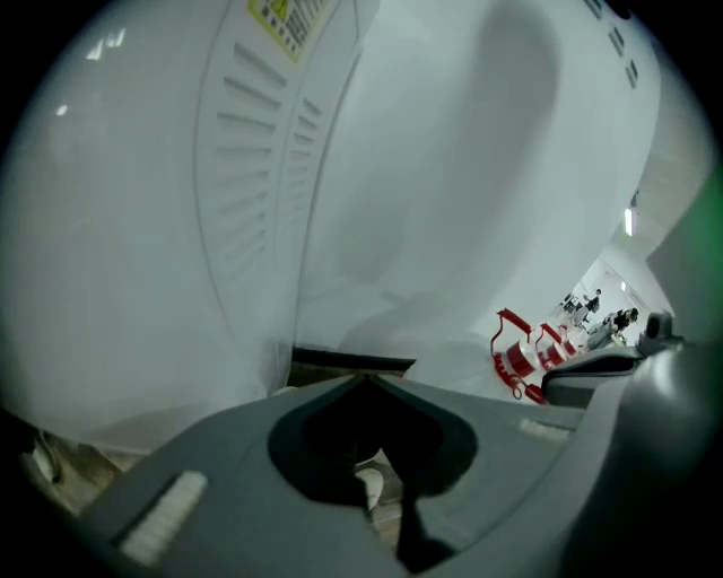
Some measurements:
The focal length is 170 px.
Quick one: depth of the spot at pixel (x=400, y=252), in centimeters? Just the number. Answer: 30.8
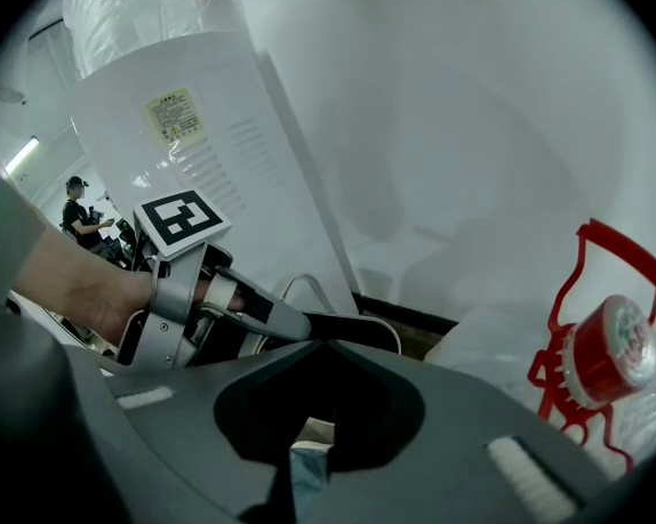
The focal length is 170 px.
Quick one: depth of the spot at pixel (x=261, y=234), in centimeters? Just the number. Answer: 26.8
